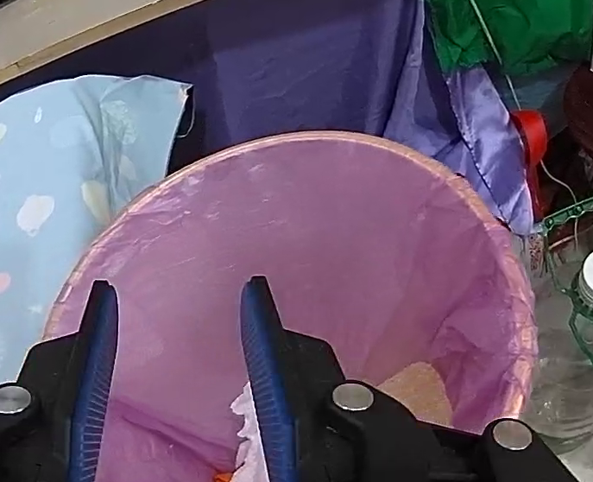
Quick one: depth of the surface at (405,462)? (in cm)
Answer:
7.2 cm
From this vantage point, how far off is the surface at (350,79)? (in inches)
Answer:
26.3 in
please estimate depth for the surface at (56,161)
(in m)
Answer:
0.411 m
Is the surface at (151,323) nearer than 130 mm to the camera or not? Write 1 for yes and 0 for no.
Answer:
0
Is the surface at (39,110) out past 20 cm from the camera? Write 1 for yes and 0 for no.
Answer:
1
